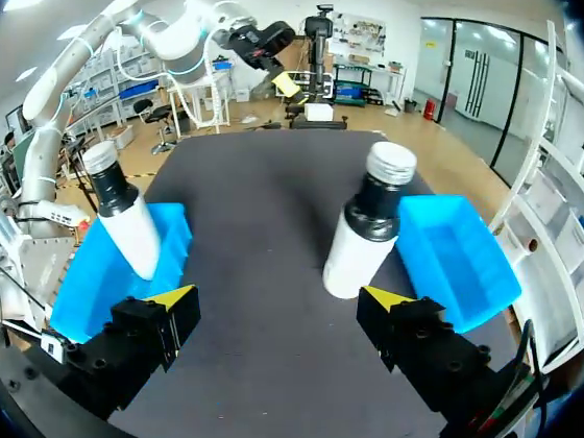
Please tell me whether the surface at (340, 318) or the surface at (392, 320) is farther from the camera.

The surface at (340, 318).

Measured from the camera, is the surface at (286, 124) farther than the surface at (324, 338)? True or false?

True.

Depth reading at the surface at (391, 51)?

327.9 cm.

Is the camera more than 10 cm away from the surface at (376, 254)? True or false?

True.

